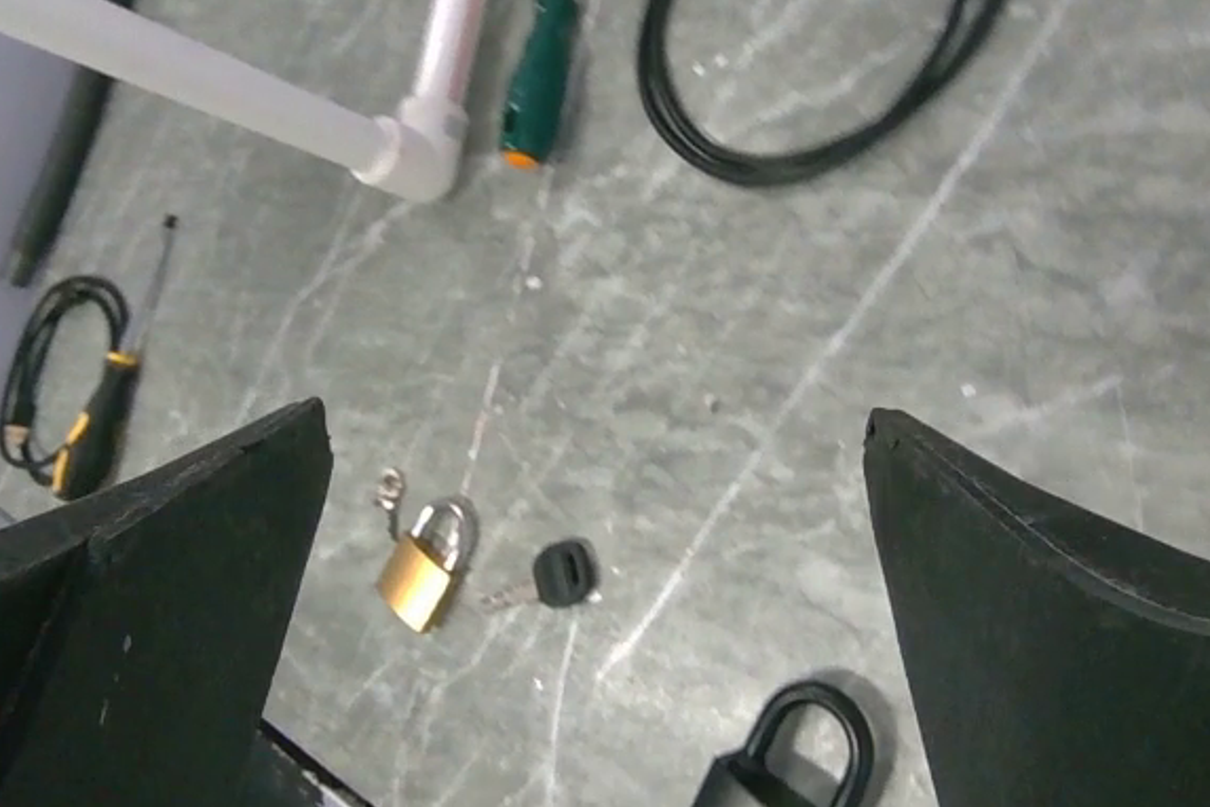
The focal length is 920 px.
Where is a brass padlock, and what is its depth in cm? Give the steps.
Position in the image: (427, 565)
Edges: (399, 615), (461, 497)
Size in the image = sqrt((461 - 399)^2 + (615 - 497)^2) = 133 px
Real size ≈ 6.1 cm
Depth = focal length * real size / size in the image = 920 * 6.1 / 133 = 42.2 cm
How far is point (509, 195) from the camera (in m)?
0.448
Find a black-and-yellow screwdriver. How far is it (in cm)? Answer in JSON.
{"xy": [91, 448], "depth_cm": 59.2}
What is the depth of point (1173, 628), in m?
0.064
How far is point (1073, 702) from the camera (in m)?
0.078
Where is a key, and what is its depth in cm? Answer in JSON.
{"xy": [562, 571], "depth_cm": 38.3}
